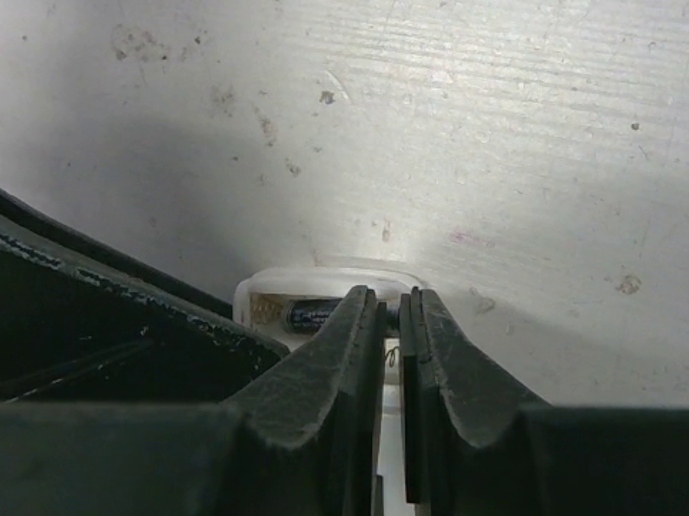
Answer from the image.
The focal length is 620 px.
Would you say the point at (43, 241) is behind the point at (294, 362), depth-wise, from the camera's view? Yes
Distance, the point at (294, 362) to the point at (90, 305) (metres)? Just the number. 0.056
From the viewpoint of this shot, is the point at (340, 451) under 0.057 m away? No
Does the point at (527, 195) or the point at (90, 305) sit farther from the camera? point at (527, 195)
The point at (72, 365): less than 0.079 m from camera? No
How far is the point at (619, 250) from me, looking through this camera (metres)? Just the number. 0.149
